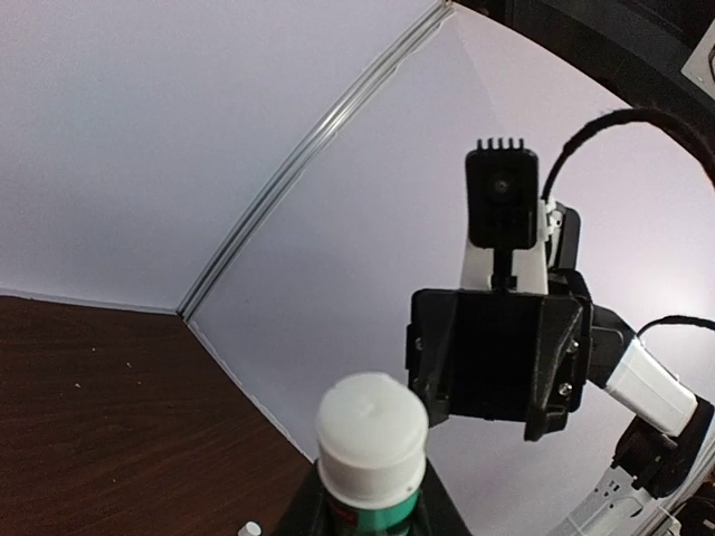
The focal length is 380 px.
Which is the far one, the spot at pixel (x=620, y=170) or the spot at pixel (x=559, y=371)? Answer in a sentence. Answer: The more distant is the spot at pixel (x=620, y=170).
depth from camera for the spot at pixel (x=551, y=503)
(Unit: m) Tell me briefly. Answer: Looks like 0.55 meters.
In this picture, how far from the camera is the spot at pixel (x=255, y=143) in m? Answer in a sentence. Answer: It's roughly 0.65 meters from the lens.
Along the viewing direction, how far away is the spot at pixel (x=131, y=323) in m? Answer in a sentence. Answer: I'd estimate 0.56 meters.
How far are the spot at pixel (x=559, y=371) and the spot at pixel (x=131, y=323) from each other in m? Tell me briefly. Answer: Estimated: 0.64 meters.
